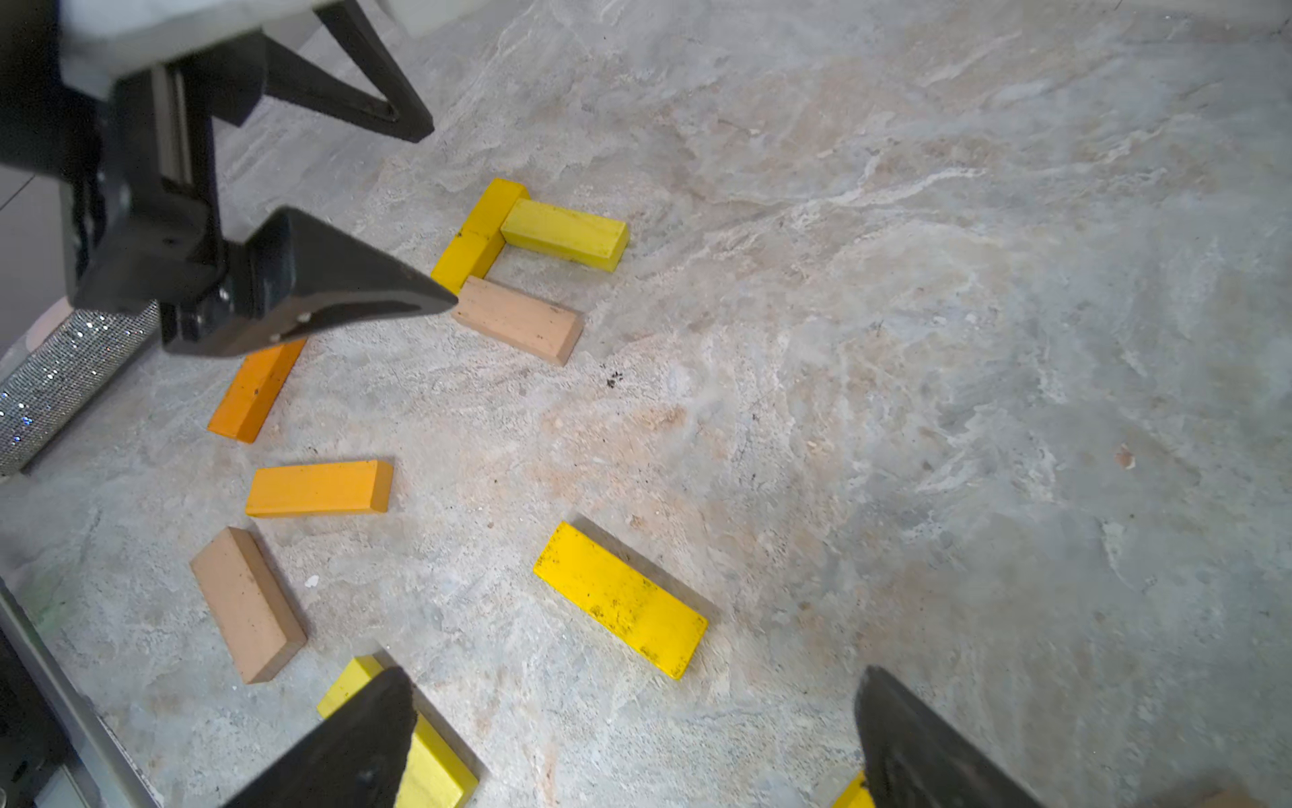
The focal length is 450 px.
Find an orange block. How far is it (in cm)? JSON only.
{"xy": [239, 416], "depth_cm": 32.2}
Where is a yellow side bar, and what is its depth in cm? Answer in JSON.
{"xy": [325, 486], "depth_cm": 28.8}
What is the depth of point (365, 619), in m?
0.269
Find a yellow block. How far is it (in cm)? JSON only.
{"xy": [643, 615], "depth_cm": 22.6}
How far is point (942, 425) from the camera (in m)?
0.242
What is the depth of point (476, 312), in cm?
30.9
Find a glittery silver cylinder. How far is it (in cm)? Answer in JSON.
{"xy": [87, 349], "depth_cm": 34.9}
